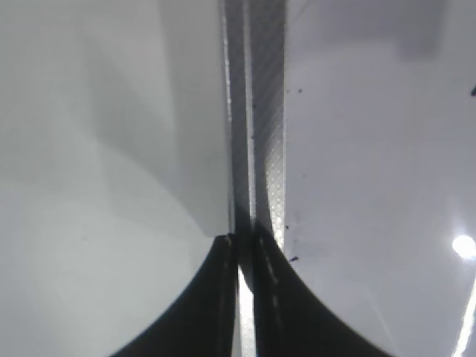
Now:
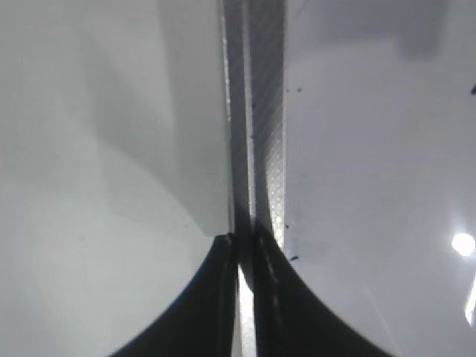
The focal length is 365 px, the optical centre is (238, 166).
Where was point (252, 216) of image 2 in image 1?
[252, 217]
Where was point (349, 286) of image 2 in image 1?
[349, 288]
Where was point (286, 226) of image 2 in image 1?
[286, 227]
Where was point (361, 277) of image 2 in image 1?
[361, 278]
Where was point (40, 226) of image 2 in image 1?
[41, 227]
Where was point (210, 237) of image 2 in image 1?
[210, 237]
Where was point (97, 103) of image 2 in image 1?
[99, 103]
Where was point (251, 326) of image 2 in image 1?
[251, 327]
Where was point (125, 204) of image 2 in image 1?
[126, 204]
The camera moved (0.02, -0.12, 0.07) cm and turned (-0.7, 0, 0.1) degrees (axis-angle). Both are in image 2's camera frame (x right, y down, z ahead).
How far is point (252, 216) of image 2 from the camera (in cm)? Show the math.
Match in image 1: (252, 217)
Lens distortion: small
Corrected for the turn = (252, 217) rotated by (0.7, 0, -0.1) degrees = (252, 212)
Disparity in y = 212 − 216 = -4 px, too small to triangulate
Estimated depth ≈ 12.9 cm
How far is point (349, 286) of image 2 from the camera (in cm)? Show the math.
Match in image 1: (349, 288)
Lens distortion: small
Corrected for the turn = (349, 288) rotated by (0.7, 0, -0.1) degrees = (349, 283)
Disparity in y = 283 − 286 = -3 px, too small to triangulate
Estimated depth ≈ 15.5 cm
